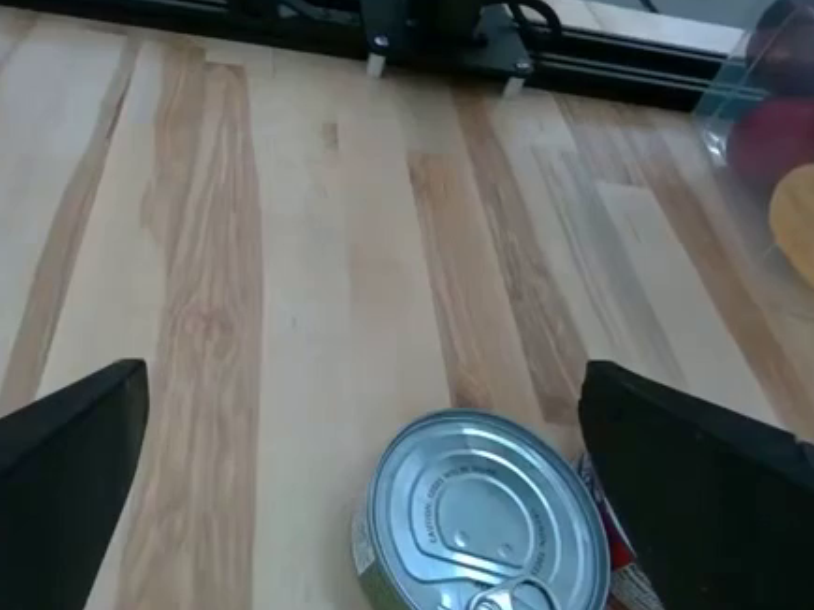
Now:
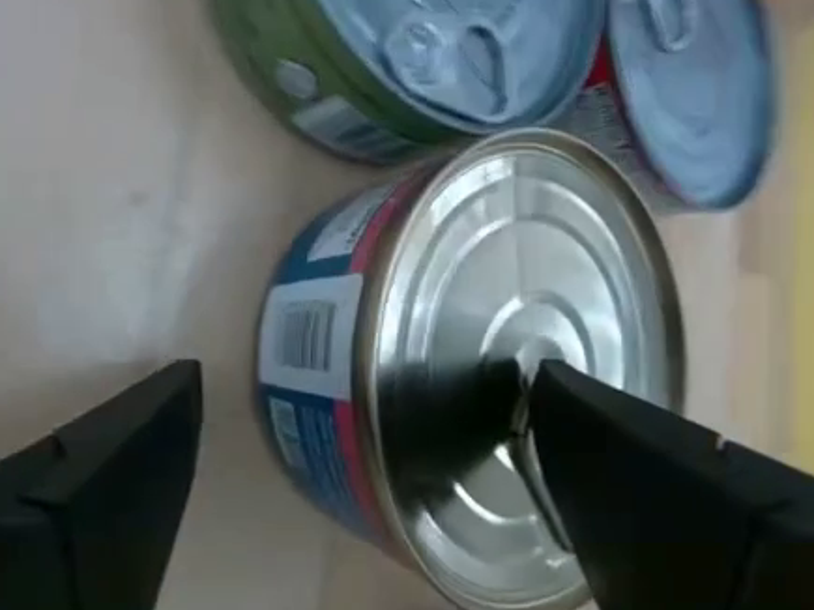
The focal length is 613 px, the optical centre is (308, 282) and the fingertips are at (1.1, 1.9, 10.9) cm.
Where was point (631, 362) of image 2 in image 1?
out of view
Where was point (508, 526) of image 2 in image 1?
out of view
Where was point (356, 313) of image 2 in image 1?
out of view
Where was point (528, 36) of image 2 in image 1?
[560, 570]
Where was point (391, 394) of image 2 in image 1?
out of view
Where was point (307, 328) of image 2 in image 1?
out of view
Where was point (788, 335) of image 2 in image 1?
out of view
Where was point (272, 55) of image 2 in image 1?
out of view
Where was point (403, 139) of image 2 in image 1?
out of view
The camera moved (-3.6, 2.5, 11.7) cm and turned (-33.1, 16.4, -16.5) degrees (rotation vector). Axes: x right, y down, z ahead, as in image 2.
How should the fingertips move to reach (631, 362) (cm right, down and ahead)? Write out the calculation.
In image 1: out of view, so can't triangulate
Depth by eye ≈ 11.2 cm
Right of the camera = (x - centre x) · depth / focal length = (631 - 308) · 11.2 / 613 = 5.9 cm
Down from the camera = (y - centre y) · depth / focal length = (362 - 282) · 11.2 / 613 = 1.5 cm
Offset = (right, down, depth) - fingertips = (5.9, 1.5, 11.2) - (1.1, 1.9, 10.9) = (4.8, -0.4, 0.3) cm
Between the fingers? maybe
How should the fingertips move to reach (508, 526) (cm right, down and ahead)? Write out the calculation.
In image 1: out of view, so can't triangulate
Depth by eye ≈ 9.5 cm
Right of the camera = (x - centre x) · depth / focal length = (508 - 308) · 9.5 / 613 = 3.1 cm
Down from the camera = (y - centre y) · depth / focal length = (526 - 282) · 9.5 / 613 = 3.8 cm
Offset = (right, down, depth) - fingertips = (3.1, 3.8, 9.5) - (1.1, 1.9, 10.9) = (2.0, 1.9, -1.4) cm
Between the fingers? maybe
